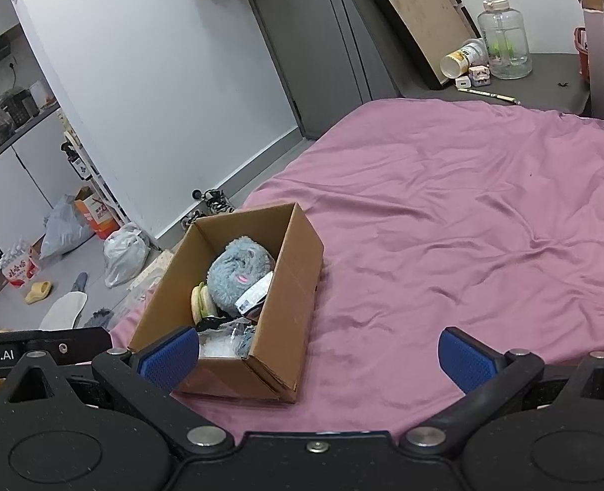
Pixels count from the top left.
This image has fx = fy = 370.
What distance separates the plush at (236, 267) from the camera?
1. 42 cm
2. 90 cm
1.

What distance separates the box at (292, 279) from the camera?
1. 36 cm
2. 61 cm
1.

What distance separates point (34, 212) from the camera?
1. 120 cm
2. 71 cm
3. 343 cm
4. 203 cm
4.

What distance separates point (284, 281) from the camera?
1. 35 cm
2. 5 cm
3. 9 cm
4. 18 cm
1.

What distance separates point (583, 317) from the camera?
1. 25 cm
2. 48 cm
1.

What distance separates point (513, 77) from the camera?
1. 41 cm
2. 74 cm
2.

